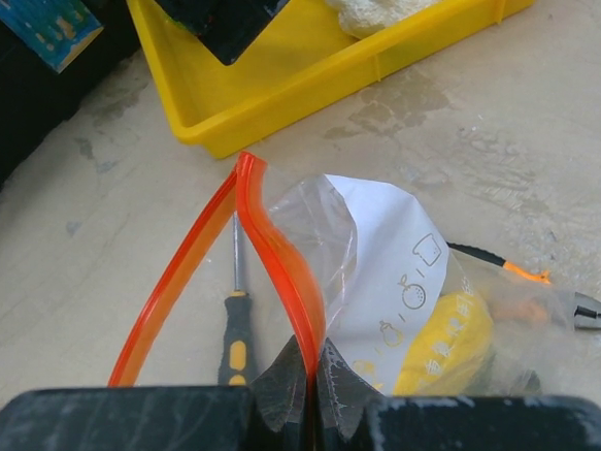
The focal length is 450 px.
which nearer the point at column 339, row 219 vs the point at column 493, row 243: the point at column 339, row 219
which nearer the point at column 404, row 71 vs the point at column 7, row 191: the point at column 404, row 71
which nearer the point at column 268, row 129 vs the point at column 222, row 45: the point at column 222, row 45
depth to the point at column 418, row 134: 39.5 centimeters
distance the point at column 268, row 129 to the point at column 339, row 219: 28.8 centimeters
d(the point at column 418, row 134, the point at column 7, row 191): 43.5 centimeters
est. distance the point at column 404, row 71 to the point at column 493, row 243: 18.8 centimeters
